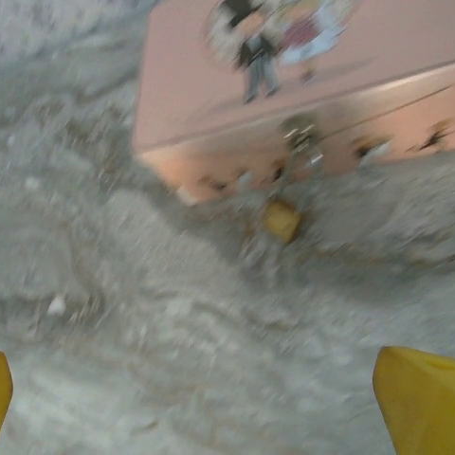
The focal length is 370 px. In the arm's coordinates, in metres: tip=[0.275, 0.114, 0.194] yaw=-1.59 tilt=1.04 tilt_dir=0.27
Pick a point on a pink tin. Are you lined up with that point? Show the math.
Pink tin: pixel (311, 85)
Where the gripper would land if lowered straight down: (316, 410)
Offset right in the image ~ 0.045 m
Offset up in the image ~ 0.175 m
Image right, in the arm's axes = (cos(yaw), sin(yaw)) = (cos(-1.59), sin(-1.59)) = (-0.019, -1.000)
Image up, in the arm's axes = (-sin(yaw), cos(yaw)) = (1.000, -0.019)
Move = offset right * image right + offset up * image up = 0.045 * (-0.019, -1.000) + 0.175 * (1.000, -0.019) = (0.174, -0.048) m
New position = tip + move = (0.275, 0.114) + (0.174, -0.048) = (0.449, 0.066) m
Distance to move = sqrt(0.174**2 + (-0.048)**2) = 0.180 m
Lined up (within 0.02 m)? 0.180 >= 0.02, so no
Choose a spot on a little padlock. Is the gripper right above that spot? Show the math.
Little padlock: pixel (282, 221)
Where the gripper would land if lowered straight down: (316, 410)
Offset right in the image ~ 0.002 m
Offset up in the image ~ 0.124 m
Image right, in the arm's axes = (cos(yaw), sin(yaw)) = (cos(-1.59), sin(-1.59)) = (-0.019, -1.000)
Image up, in the arm's axes = (-sin(yaw), cos(yaw)) = (1.000, -0.019)
Move = offset right * image right + offset up * image up = 0.002 * (-0.019, -1.000) + 0.124 * (1.000, -0.019) = (0.124, -0.004) m
New position = tip + move = (0.275, 0.114) + (0.124, -0.004) = (0.399, 0.110) m
Distance to move = sqrt(0.124**2 + (-0.004)**2) = 0.124 m
Lined up (within 0.02 m)? 0.124 >= 0.02, so no
